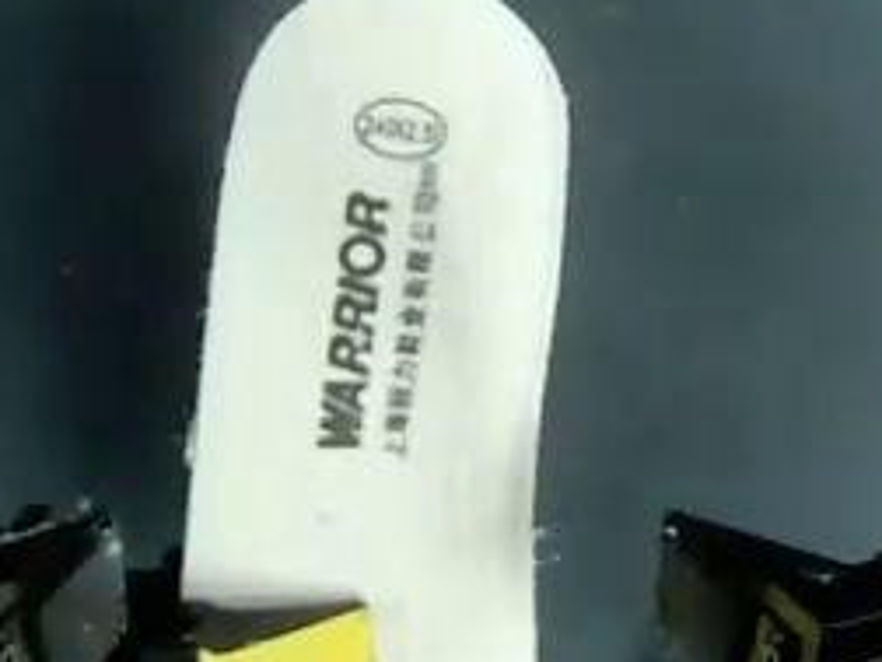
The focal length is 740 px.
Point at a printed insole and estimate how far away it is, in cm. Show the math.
Location: (383, 359)
Edges: (191, 433), (537, 454)
Size in pixels = √((537 - 191)² + (454 - 433)²) = 347 px
Actual size ≈ 6.9 cm
Distance from the camera = focal length × actual size / size in pixels = 740 × 6.9 / 347 = 14.7 cm
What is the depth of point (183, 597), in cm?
14.2
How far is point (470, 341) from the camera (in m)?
0.143
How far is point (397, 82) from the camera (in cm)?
13.6
